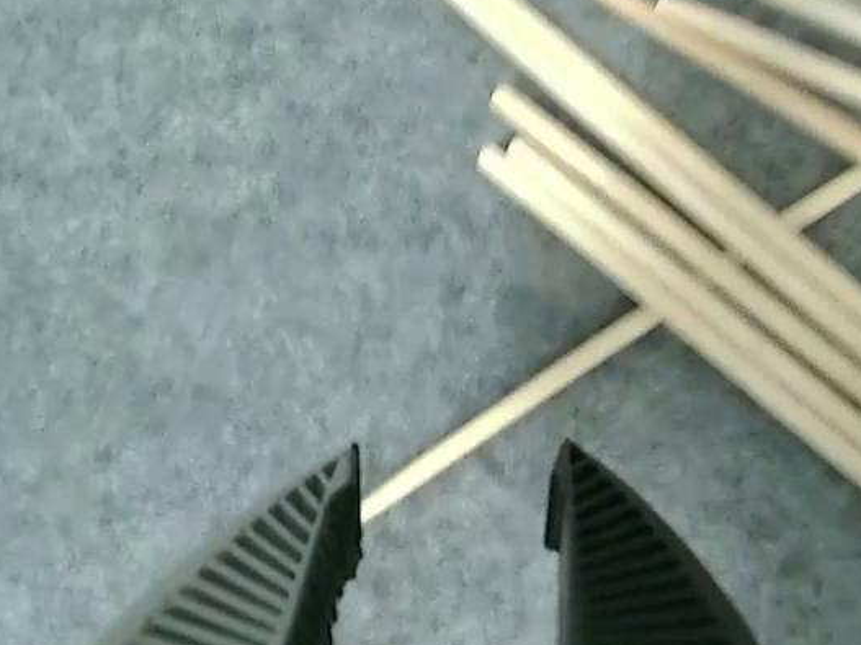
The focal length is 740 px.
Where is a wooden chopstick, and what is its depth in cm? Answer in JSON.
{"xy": [695, 312], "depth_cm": 17.1}
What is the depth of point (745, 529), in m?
0.172
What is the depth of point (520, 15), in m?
0.179
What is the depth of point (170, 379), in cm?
20.0
